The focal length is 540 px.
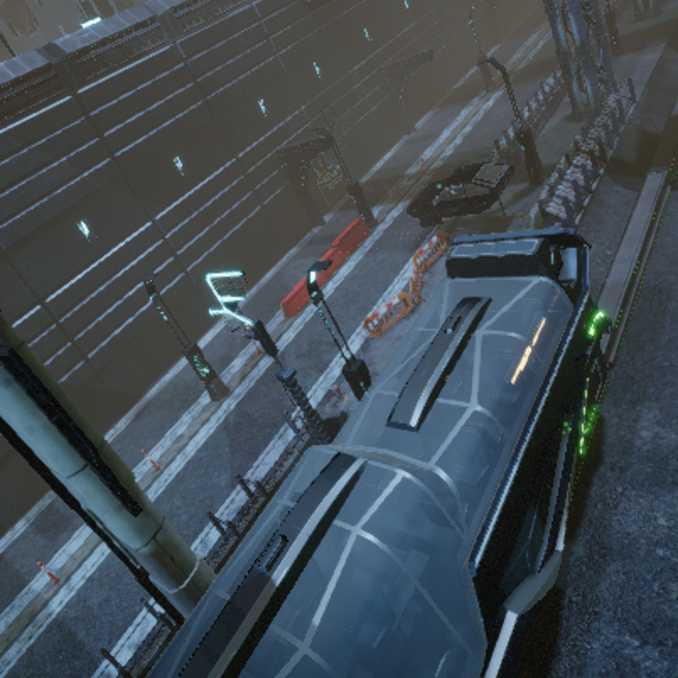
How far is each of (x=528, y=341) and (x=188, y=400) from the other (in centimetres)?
1495

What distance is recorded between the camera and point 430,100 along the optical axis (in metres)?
40.1

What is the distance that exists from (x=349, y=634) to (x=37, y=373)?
551 centimetres

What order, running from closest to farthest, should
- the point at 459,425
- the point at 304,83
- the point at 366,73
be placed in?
the point at 459,425, the point at 304,83, the point at 366,73

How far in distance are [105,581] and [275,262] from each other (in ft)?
57.9

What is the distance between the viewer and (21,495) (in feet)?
64.4

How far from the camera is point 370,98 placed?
34145 mm

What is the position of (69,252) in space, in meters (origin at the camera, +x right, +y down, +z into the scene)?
(-10.80, -3.53, 20.23)

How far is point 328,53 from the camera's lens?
31.2 metres

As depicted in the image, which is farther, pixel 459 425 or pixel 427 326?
pixel 427 326

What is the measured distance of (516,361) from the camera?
9761mm

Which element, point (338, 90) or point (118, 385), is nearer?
point (118, 385)

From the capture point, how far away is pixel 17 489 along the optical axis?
769 inches

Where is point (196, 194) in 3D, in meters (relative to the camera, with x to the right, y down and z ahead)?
(-6.80, -6.94, 24.38)

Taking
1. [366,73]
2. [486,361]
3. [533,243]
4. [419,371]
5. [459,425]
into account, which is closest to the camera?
[459,425]

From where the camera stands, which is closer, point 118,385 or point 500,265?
point 500,265

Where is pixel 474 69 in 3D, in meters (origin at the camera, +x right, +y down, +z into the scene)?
(11.02, -22.30, 43.61)

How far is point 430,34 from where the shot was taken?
39408 millimetres

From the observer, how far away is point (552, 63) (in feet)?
119

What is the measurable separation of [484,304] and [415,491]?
12.1 ft

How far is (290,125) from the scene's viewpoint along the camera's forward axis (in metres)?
28.8

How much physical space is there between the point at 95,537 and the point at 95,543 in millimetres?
306

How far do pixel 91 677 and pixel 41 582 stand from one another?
15.1 ft
